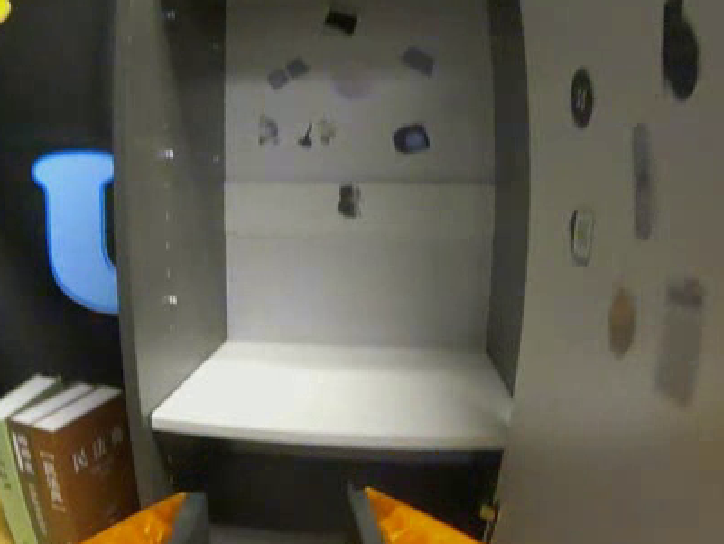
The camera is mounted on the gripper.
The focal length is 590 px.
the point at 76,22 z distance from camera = 80 centimetres
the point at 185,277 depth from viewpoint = 59 centimetres
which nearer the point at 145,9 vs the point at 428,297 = the point at 145,9
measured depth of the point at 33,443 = 57 centimetres
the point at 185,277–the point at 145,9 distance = 31 centimetres
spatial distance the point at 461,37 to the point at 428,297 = 38 centimetres
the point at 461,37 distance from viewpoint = 68 centimetres
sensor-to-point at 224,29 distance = 69 centimetres
